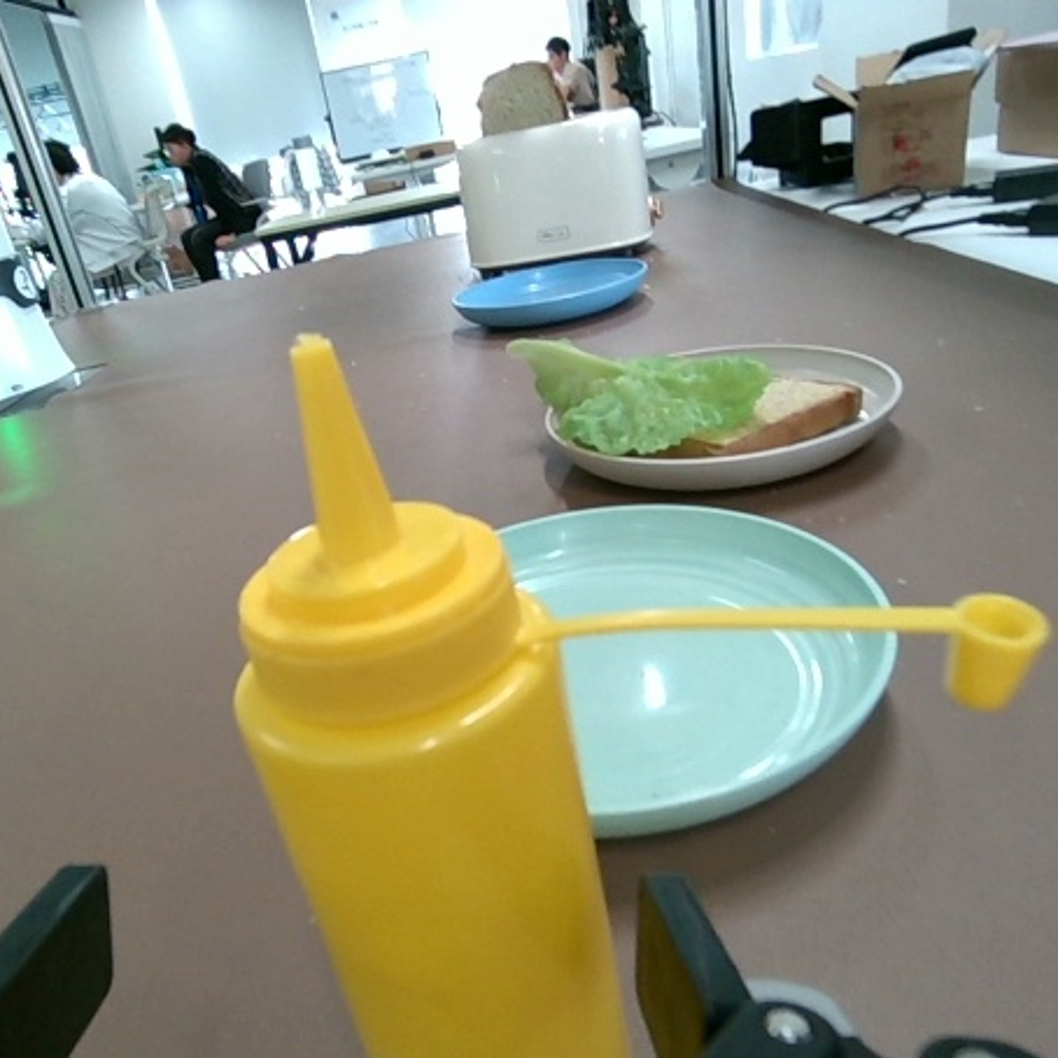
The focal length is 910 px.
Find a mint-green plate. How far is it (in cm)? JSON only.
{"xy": [697, 723], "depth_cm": 30.0}
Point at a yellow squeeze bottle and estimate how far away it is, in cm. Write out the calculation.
Position in the image: (401, 721)
Edge pixels: (257, 763), (564, 706)
Span in the image = sqrt((564 - 257)^2 + (763 - 706)^2) = 312 px
Actual span ≈ 4.1 cm
Depth = focal length * actual span / span in the image = 910 * 4.1 / 312 = 12.0 cm
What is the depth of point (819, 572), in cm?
34.7
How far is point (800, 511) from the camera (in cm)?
43.7
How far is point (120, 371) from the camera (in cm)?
106.6
